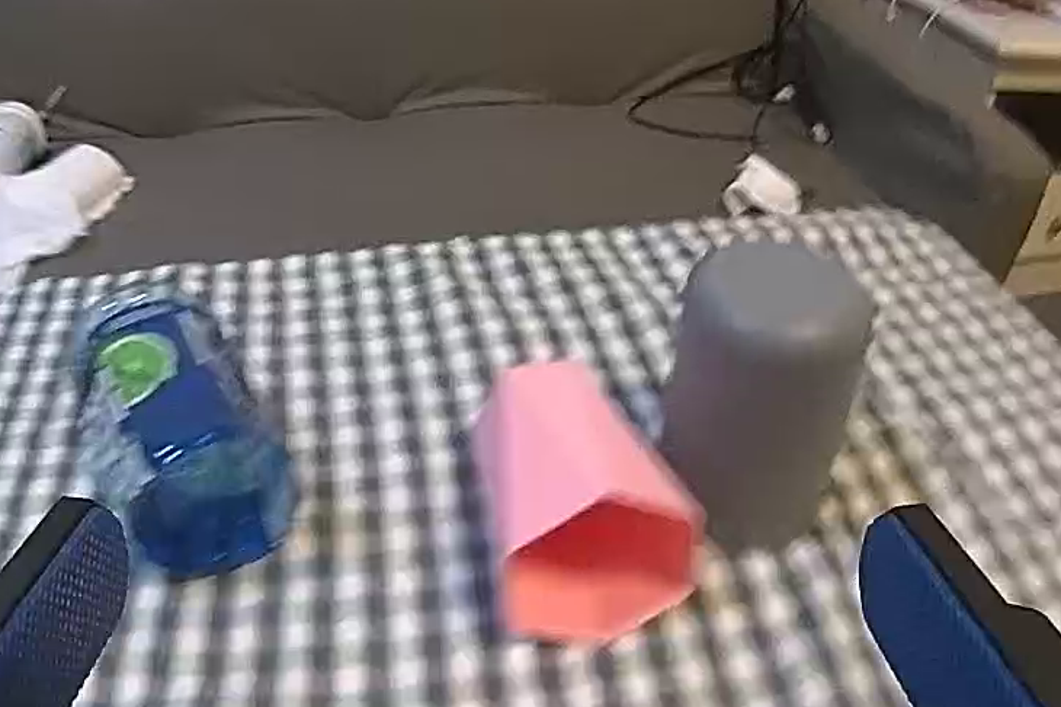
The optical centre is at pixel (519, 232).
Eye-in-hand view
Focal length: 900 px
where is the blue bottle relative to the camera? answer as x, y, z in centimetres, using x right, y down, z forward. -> (-10.2, 6.4, 27.6)
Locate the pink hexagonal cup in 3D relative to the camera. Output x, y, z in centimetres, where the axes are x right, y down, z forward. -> (3.7, 10.2, 29.1)
